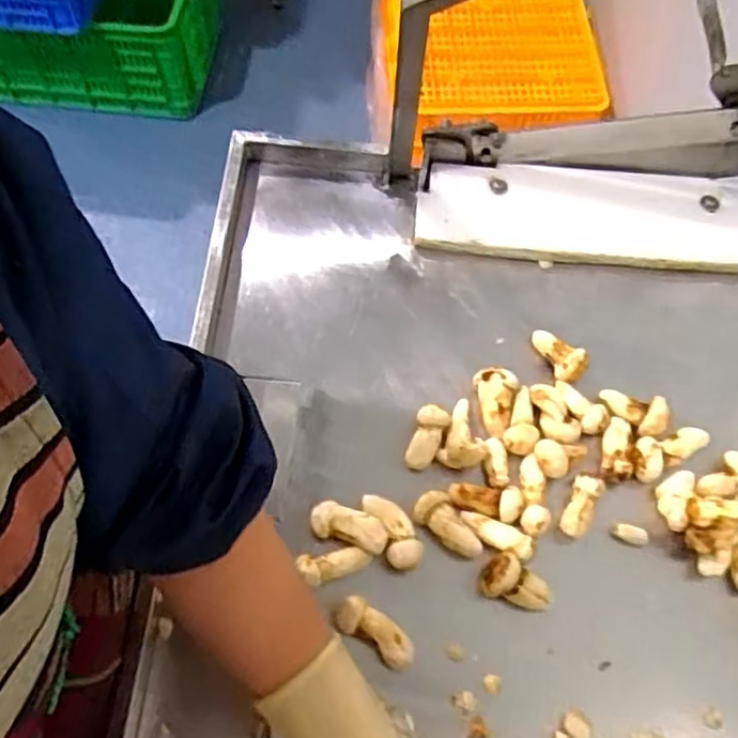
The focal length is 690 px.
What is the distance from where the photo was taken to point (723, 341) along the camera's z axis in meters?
0.60

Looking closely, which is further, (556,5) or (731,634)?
(556,5)

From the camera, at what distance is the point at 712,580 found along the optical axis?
1.728ft

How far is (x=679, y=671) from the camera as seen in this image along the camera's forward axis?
0.49m

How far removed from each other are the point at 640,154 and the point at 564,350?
20.8 centimetres

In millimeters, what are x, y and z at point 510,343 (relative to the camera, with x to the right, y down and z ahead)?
(123, -22, 597)

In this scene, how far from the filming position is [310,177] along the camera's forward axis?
654 millimetres

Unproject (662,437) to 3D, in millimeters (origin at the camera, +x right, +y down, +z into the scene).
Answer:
(232, 54, 544)

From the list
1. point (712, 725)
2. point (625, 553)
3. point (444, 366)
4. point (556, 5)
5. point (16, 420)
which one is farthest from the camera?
point (556, 5)

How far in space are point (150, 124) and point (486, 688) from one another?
1.50 metres

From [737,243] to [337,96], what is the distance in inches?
51.30

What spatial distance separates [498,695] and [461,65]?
1.17 m

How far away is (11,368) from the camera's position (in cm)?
20.9

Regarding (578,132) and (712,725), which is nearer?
(712,725)

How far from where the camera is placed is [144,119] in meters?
1.60

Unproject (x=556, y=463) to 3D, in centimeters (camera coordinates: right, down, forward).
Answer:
(14.2, 7.2, 52.2)

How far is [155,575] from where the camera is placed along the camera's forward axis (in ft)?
1.14

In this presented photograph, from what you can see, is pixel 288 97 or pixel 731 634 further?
pixel 288 97

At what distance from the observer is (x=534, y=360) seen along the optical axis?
23.45 inches

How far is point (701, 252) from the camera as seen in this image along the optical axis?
2.013 ft

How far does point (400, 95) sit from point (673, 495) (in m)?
0.38

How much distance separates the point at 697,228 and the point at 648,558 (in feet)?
0.98

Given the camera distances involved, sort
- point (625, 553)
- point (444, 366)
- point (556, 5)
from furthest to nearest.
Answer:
1. point (556, 5)
2. point (444, 366)
3. point (625, 553)
